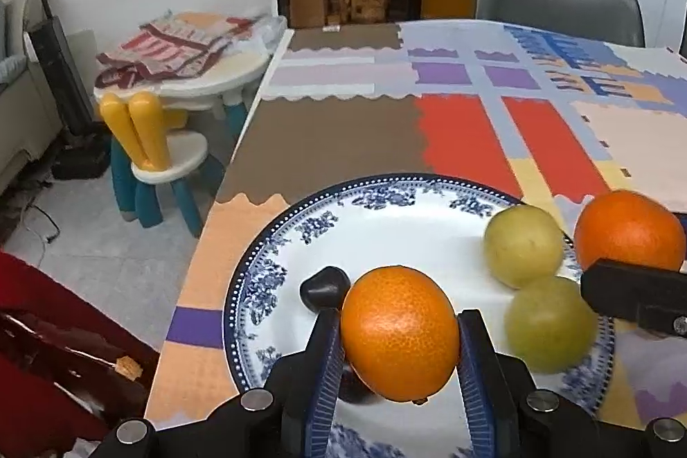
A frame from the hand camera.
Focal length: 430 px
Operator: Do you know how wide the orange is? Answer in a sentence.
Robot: From the image, the width of the orange is estimated at 3.1 centimetres.
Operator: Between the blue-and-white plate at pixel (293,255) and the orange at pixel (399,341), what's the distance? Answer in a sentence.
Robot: Taking depth into account, the blue-and-white plate and the orange are 16.8 centimetres apart.
